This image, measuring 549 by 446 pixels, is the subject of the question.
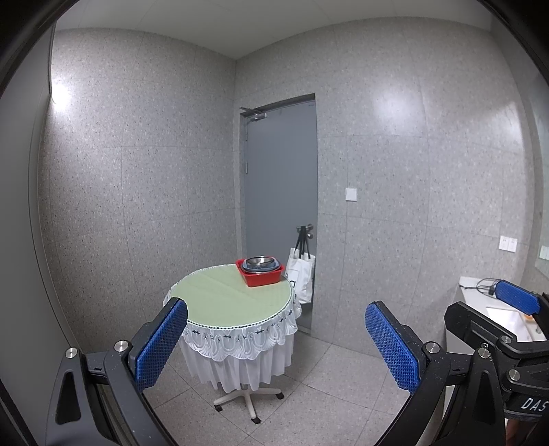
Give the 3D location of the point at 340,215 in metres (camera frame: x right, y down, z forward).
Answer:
(0.502, -0.161, 1.567)

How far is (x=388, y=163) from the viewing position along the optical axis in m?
1.231

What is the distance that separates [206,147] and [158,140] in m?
0.492

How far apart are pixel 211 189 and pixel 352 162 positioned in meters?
1.312

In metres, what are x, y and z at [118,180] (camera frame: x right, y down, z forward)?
(-1.227, -0.448, 1.306)

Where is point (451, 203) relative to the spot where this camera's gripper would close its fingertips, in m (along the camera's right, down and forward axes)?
(1.115, -0.247, 0.853)

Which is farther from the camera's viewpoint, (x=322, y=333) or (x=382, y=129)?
(x=322, y=333)

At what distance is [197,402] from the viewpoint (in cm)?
102.9

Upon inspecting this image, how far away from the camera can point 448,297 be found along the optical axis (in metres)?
1.049

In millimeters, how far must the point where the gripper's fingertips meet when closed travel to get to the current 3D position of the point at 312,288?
1773

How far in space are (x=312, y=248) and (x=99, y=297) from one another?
1.916m

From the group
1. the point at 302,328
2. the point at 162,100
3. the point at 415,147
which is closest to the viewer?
the point at 415,147

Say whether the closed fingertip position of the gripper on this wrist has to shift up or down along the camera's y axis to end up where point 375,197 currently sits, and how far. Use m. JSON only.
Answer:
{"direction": "up", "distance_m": 0.313}

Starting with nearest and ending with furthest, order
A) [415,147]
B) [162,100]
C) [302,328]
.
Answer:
[415,147], [162,100], [302,328]

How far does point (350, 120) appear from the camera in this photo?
4.396 feet

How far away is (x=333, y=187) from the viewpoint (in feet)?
5.137

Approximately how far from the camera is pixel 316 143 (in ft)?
5.384

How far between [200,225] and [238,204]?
539 mm

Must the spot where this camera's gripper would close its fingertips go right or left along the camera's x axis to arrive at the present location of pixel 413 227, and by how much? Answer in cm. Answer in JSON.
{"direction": "right", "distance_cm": 92.5}

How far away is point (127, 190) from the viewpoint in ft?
4.528

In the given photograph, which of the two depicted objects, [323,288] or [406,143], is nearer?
[406,143]

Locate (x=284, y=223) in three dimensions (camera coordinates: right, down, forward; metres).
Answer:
(0.092, -0.132, 2.029)

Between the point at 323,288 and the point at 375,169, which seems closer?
the point at 375,169

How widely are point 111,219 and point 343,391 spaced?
7.019 feet

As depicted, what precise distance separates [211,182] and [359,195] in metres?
1.359

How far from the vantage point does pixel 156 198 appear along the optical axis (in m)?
1.583

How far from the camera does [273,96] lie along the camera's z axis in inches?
68.98
